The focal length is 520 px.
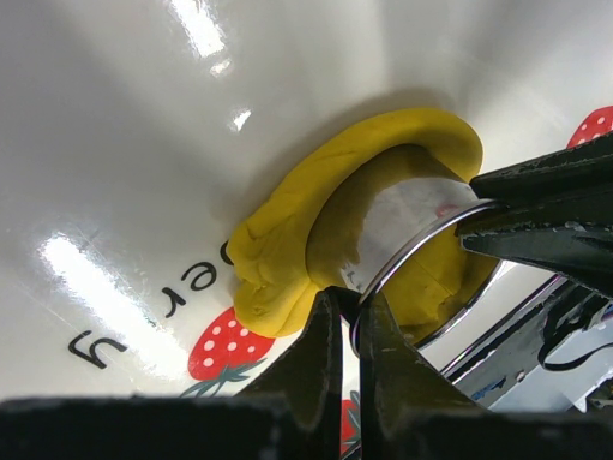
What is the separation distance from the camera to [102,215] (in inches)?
4.46

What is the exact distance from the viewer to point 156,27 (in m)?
0.09

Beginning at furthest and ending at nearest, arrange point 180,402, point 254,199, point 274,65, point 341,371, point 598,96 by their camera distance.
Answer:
point 598,96 → point 254,199 → point 274,65 → point 341,371 → point 180,402

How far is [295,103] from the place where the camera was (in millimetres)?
121

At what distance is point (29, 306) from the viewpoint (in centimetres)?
11.8

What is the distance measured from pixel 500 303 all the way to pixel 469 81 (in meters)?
0.17

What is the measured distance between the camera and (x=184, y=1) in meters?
0.09

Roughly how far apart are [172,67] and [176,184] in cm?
2.7

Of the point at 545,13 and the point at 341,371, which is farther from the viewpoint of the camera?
the point at 545,13

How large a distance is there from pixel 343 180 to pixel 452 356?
0.657 feet

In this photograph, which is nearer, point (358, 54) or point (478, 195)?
point (358, 54)

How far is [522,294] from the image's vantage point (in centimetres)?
30.1

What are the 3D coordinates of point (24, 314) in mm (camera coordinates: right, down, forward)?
(-61, 18, 119)

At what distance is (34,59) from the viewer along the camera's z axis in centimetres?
8.8

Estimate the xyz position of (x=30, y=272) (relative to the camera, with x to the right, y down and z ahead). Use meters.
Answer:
(-0.057, 0.009, 0.113)

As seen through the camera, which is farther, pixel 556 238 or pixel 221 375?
pixel 221 375

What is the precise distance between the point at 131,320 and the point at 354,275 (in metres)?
0.06

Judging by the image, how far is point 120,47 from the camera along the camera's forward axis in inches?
3.67

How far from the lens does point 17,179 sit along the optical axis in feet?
0.32

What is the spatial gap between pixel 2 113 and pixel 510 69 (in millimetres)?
134

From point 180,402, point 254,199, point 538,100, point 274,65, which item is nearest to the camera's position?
point 180,402

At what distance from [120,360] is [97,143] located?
68mm

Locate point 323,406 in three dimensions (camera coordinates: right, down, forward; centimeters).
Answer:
(0.2, 2.4, 7.0)
